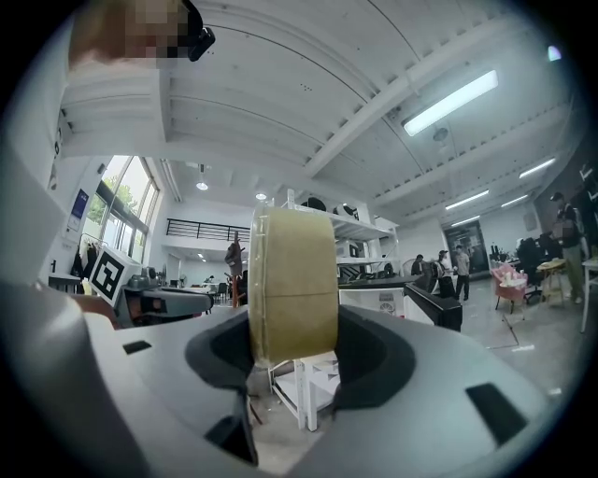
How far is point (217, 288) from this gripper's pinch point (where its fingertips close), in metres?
6.088

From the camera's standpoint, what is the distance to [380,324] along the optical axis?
6.3cm

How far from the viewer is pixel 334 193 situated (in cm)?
227.9

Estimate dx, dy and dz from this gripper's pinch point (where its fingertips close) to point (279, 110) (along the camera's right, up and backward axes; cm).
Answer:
(-18.6, 136.1, -106.0)

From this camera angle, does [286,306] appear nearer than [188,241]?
Yes

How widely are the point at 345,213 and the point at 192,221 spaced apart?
650.2 centimetres

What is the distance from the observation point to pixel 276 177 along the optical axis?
1823mm

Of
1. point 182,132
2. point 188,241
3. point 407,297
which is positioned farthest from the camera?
point 188,241

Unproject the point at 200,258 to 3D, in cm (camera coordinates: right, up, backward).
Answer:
(-453.8, -98.6, -574.3)

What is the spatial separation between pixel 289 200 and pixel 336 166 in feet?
4.687

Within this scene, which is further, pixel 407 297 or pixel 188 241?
pixel 188 241

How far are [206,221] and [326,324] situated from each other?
7120 millimetres

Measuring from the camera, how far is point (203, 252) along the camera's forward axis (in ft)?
19.052

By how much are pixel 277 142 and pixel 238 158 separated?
0.529 m

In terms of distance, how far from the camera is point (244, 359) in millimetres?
71

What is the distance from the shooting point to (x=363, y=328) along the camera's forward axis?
0.068 m

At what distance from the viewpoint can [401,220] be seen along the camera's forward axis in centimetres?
379.9

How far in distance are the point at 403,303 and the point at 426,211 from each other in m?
4.420

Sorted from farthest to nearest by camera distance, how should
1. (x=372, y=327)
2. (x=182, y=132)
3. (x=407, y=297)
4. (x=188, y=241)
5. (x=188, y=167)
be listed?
(x=188, y=241), (x=188, y=167), (x=182, y=132), (x=407, y=297), (x=372, y=327)

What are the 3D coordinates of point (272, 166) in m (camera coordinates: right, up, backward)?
(-0.345, 0.931, -1.740)

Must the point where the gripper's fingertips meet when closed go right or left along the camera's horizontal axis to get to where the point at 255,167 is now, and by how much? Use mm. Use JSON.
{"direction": "left", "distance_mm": 528}

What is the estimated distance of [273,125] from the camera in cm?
134.4

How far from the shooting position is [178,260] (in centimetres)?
525.1

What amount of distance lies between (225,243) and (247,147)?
17.727 feet

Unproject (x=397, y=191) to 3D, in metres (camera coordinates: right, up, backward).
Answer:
(2.082, 0.948, -2.542)

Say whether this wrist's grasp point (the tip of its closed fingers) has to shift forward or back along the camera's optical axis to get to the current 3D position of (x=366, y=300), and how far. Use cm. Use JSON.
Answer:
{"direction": "forward", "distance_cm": 70.1}
